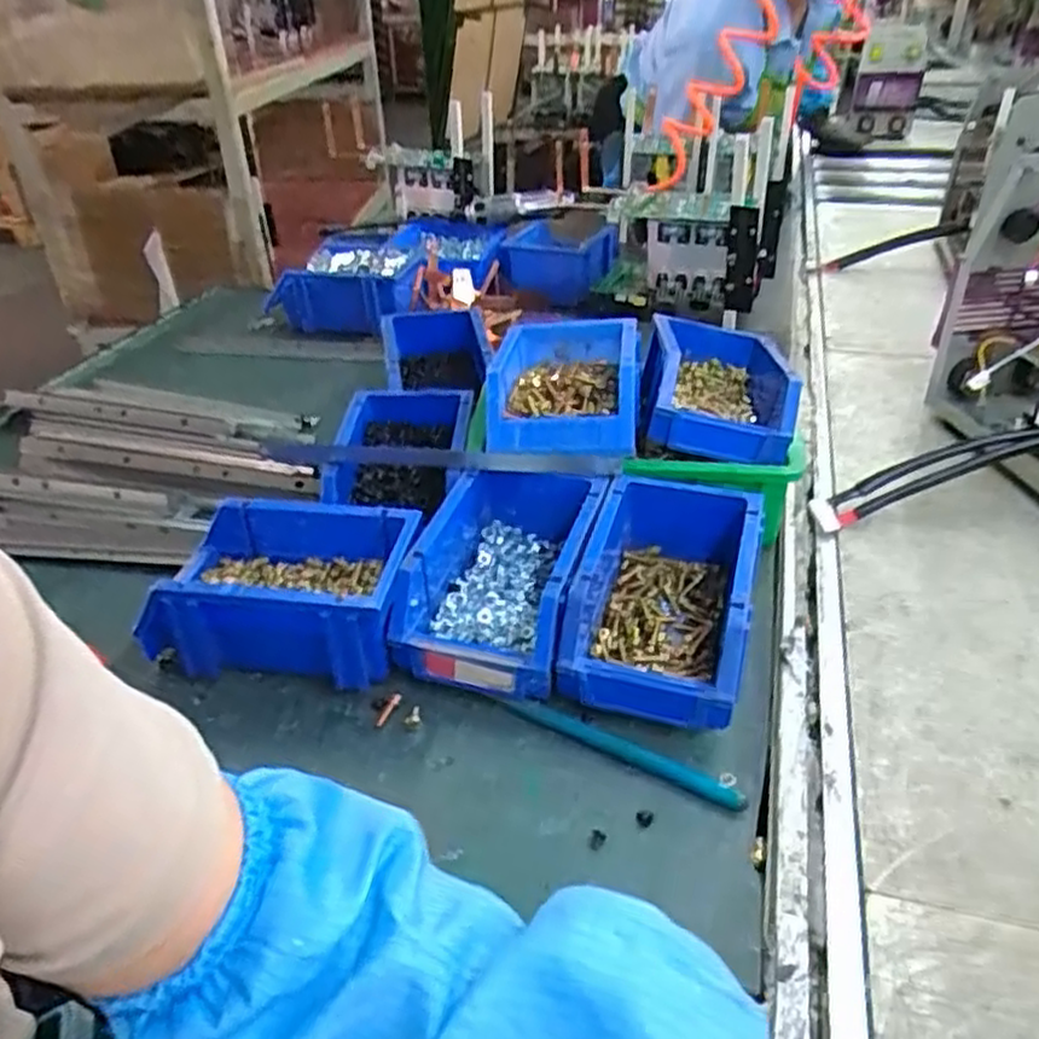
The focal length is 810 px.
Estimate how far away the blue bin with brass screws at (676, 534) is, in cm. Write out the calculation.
Edges: (678, 483), (638, 717)
Physical size ≈ 14.8 cm
Size in pixels = √((678 - 638)² + (717 - 483)²) = 237 px
Depth = focal length × physical size / size in pixels = 810 × 14.8 / 237 = 50.6 cm
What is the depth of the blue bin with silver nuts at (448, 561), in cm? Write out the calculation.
Edges: (521, 474), (460, 688)
Physical size ≈ 14.5 cm
Size in pixels = √((521 - 460)² + (688 - 474)²) = 223 px
Depth = focal length × physical size / size in pixels = 810 × 14.5 / 223 = 52.7 cm
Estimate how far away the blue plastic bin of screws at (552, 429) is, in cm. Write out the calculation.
Edges: (484, 387), (639, 387)
Physical size ≈ 11.9 cm
Size in pixels = 639 - 484 = 155 px
Depth = focal length × physical size / size in pixels = 810 × 11.9 / 155 = 62.2 cm
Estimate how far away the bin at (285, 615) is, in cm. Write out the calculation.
Edges: (150, 588), (390, 608)
Physical size ≈ 15.4 cm
Size in pixels = √((390 - 150)² + (608 - 588)²) = 241 px
Depth = focal length × physical size / size in pixels = 810 × 15.4 / 241 = 51.8 cm
